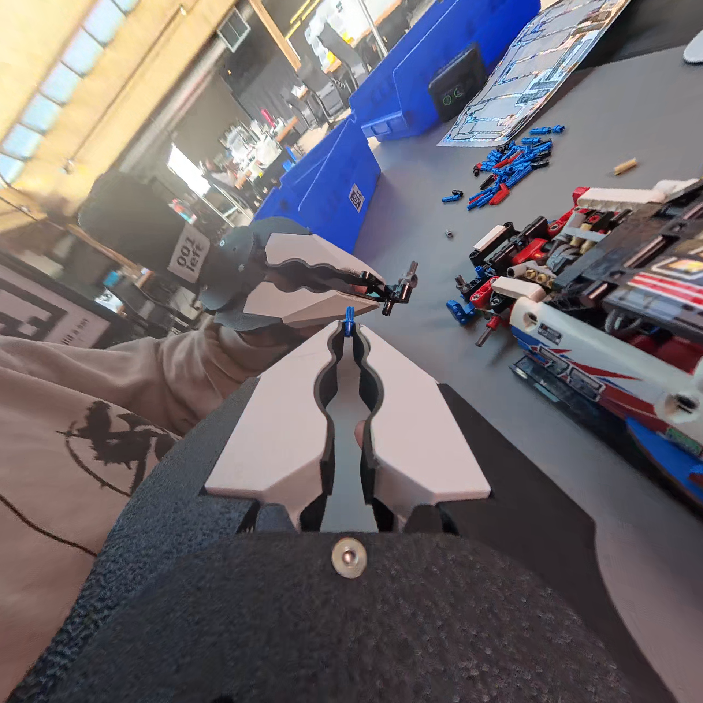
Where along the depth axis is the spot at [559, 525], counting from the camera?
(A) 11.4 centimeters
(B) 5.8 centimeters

(B) 5.8 centimeters

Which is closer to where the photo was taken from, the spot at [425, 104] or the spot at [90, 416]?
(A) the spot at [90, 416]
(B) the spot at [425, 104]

(A) the spot at [90, 416]

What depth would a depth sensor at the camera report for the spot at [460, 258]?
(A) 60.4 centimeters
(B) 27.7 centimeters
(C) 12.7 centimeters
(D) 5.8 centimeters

(B) 27.7 centimeters

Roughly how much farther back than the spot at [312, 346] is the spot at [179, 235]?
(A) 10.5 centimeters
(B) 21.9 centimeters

(A) 10.5 centimeters

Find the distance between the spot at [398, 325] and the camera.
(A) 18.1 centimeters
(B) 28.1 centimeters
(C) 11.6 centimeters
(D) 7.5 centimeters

(B) 28.1 centimeters

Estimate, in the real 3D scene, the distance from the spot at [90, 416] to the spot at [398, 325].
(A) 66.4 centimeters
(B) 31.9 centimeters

(B) 31.9 centimeters

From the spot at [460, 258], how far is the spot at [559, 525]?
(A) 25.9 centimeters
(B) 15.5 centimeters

(A) 25.9 centimeters

